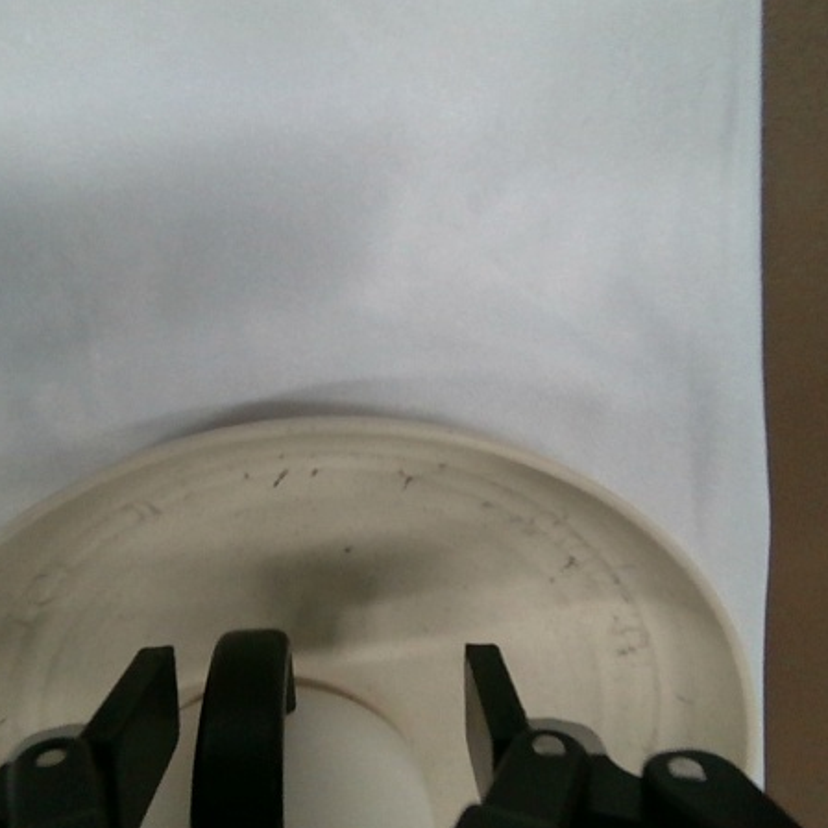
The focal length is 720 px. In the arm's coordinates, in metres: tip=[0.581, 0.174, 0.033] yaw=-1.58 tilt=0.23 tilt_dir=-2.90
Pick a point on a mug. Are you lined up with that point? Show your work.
Mug: pixel (328, 782)
Spot straight below the gripper: (318, 607)
Offset right in the image: about 0.000 m
Offset up in the image: about -0.037 m
Image right, in the arm's axes = (cos(yaw), sin(yaw)) = (cos(-1.58), sin(-1.58)) = (-0.009, -1.000)
Image up, in the arm's axes = (-sin(yaw), cos(yaw)) = (1.000, -0.009)
Move = offset right * image right + offset up * image up = 0.000 * (-0.009, -1.000) + (-0.037) * (1.000, -0.009) = (-0.037, 0.000) m
New position = tip + move = (0.581, 0.174) + (-0.037, 0.000) = (0.544, 0.174) m
Distance to move = sqrt((-0.037)^2 + 0.000^2) = 0.037 m
Lined up (within 0.02 m)? 0.037 >= 0.02, so no
